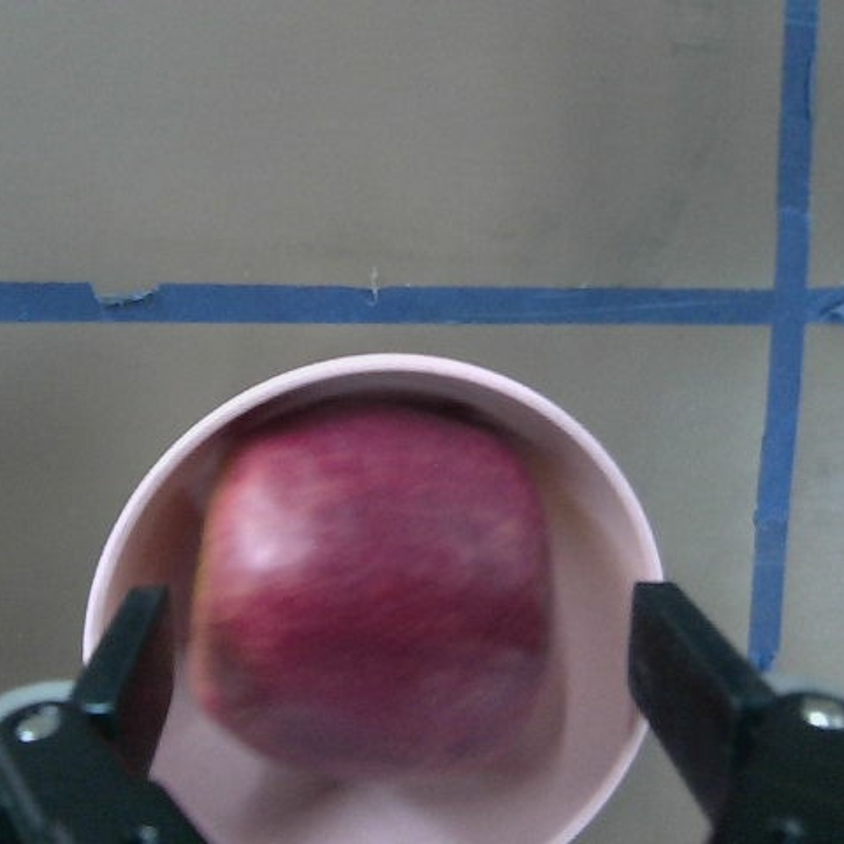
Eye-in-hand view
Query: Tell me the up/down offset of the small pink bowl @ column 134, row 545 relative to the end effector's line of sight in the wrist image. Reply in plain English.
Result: On the wrist cam picture, the small pink bowl @ column 134, row 545 is away from where the fingers aim, vertically, by 1.2 cm up.
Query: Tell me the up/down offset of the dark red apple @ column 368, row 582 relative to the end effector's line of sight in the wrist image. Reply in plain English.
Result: On the wrist cam picture, the dark red apple @ column 368, row 582 is away from where the fingers aim, vertically, by 0.9 cm up.
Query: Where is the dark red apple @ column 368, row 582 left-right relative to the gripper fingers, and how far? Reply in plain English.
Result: The side-to-side move that centers the gripper on the dark red apple @ column 368, row 582 is 0.6 cm left.
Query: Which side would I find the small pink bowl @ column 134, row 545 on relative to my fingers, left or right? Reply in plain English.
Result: Relative to the gripper, the small pink bowl @ column 134, row 545 is on the left.
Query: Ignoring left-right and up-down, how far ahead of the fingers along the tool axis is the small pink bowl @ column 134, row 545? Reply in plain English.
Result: Ignoring sideways offset, the small pink bowl @ column 134, row 545 is ahead of the fingertips along the gripper's axis by 0.6 cm.
